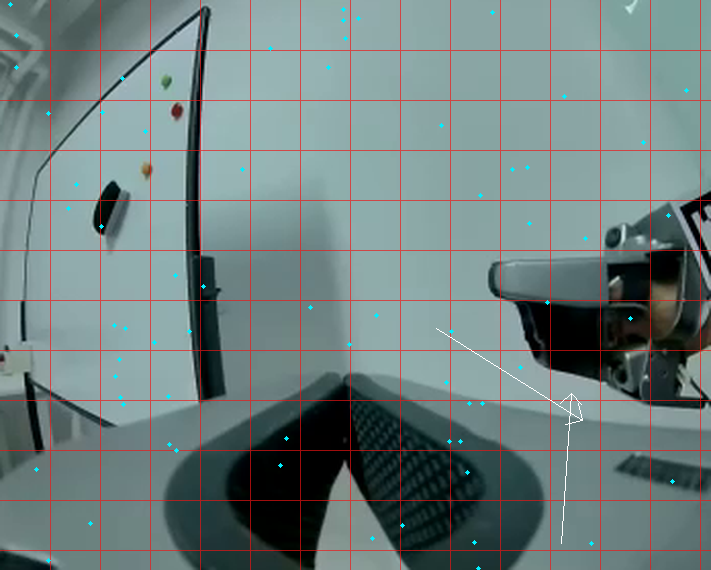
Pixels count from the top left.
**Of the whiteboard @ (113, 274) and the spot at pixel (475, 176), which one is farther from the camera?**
The spot at pixel (475, 176)

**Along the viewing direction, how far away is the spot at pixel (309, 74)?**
Approximately 89.6 cm

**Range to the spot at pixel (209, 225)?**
Approximately 100.7 cm

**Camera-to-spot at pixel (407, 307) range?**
Approximately 80.4 cm

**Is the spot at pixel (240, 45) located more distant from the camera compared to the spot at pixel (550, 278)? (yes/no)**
Yes

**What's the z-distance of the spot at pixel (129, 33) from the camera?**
Approximately 127.0 cm

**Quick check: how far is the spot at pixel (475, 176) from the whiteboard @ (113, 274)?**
Approximately 89.7 cm

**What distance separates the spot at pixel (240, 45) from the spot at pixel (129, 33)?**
Approximately 115.3 cm

